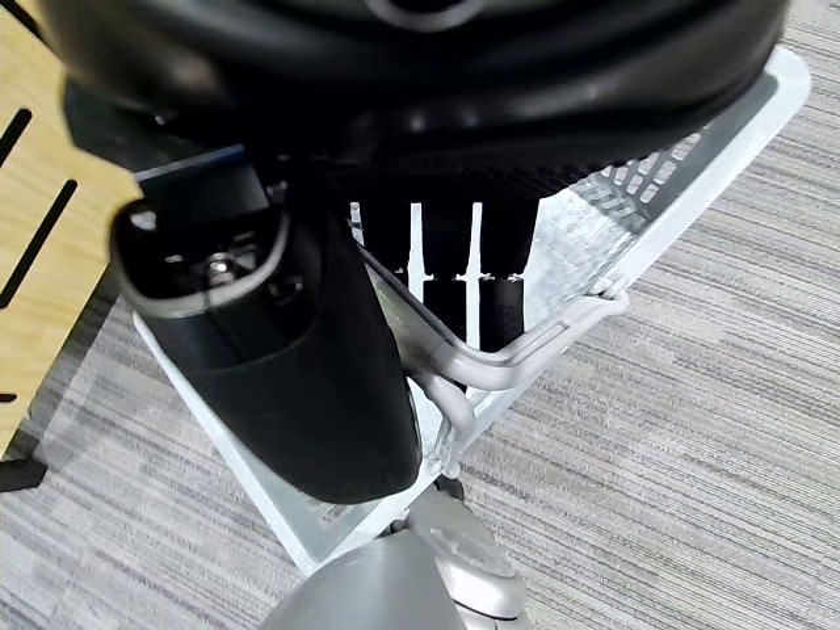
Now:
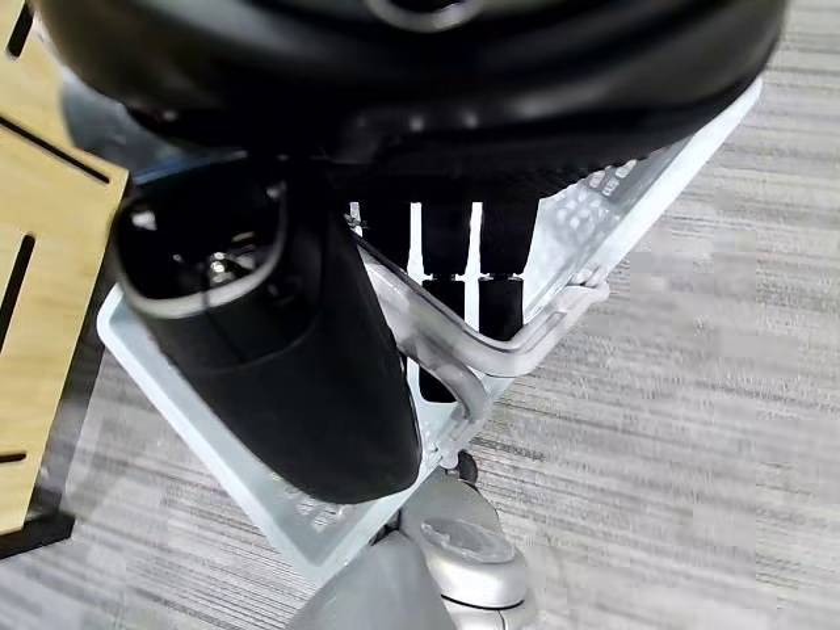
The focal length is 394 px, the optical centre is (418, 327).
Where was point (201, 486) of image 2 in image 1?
[185, 460]
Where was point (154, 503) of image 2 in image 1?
[133, 468]
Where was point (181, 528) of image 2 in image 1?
[157, 498]
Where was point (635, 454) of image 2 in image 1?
[617, 511]
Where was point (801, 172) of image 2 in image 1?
[819, 275]
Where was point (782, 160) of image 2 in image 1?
[804, 261]
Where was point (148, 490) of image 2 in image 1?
[130, 454]
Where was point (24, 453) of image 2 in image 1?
[14, 395]
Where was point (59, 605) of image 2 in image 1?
[14, 552]
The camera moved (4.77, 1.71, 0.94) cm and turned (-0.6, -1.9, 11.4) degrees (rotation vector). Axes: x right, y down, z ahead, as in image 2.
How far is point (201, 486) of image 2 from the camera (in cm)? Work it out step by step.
Match in image 1: (185, 460)
Lens distortion: small
Corrected for the turn = (185, 460) rotated by (0.6, 1.9, -11.4) degrees = (233, 494)
Disparity in x = 233 - 201 = 32 px
Pixels from centre = 233 - 418 = -185 px
Depth = (focal length * move right - pixels from centre * move ahead) / disparity = (394 * 4.77 - (-185) * 0.94) / 32 = (1879.38 - (-173.9)) / 32 = 2053.28 / 32 = 64.2 cm
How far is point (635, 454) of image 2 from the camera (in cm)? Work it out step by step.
Match in image 1: (617, 511)
Lens distortion: small
Corrected for the turn = (617, 511) rotated by (0.6, 1.9, -11.4) degrees = (666, 465)
Disparity in x = 666 - 635 = 31 px
Pixels from centre = 666 - 418 = 248 px
Depth = (focal length * move right - pixels from centre * move ahead) / disparity = (394 * 4.77 - 248 * 0.94) / 31 = (1879.38 - 233.12) / 31 = 1646.26 / 31 = 53.1 cm
